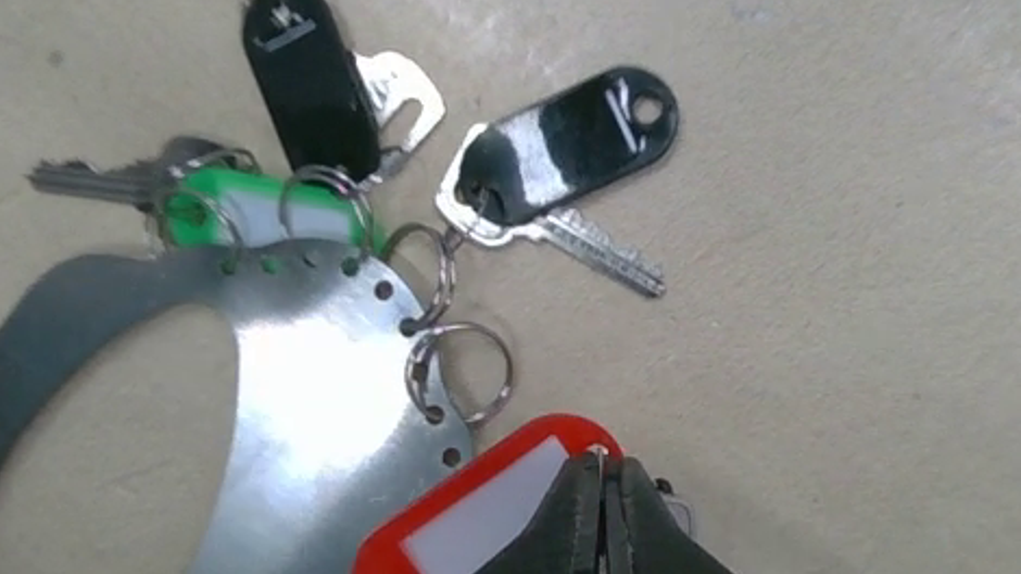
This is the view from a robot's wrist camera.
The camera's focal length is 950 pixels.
**Question:** If I put my fingers on the right side of the black-tagged key @ (589, 135), from the camera's view, are they between the black-tagged key @ (589, 135) and the green-tagged key @ (320, 214)?
A. no B. yes
**Answer:** A

**Question:** From this camera angle, which side of the green-tagged key @ (320, 214) should you search to find the black-tagged key @ (589, 135): right or left?
A. right B. left
**Answer:** A

